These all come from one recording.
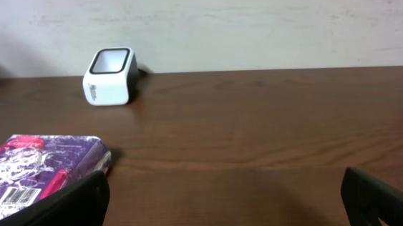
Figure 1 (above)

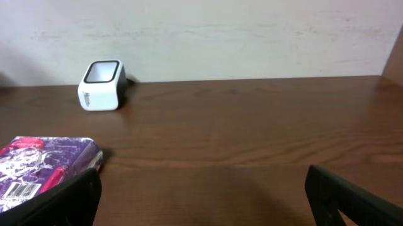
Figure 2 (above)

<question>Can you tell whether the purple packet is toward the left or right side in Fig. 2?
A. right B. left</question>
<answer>B</answer>
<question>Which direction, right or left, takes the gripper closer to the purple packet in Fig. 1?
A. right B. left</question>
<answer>B</answer>
